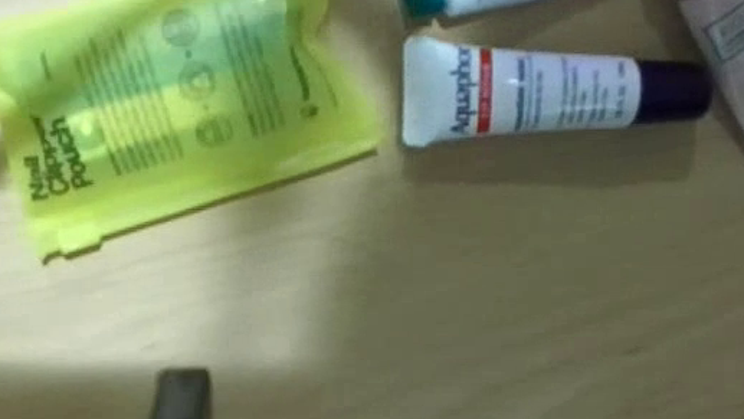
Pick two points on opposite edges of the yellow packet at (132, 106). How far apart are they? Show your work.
Physical size ≈ 8.8 cm
Edges: (4, 147), (324, 47)
Size in pixels = √((324 − 4)² + (147 − 47)²) = 335 px
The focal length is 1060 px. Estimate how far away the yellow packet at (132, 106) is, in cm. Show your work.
Depth = focal length × physical size ÷ size in pixels = 1060 × 8.8 ÷ 335 = 27.8 cm
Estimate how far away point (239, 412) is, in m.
0.314
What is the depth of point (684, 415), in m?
0.328
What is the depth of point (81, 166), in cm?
28.0
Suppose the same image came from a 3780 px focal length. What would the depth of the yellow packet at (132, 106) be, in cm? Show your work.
Depth = focal length × physical size ÷ size in pixels = 3780 × 8.8 ÷ 335 = 99.3 cm
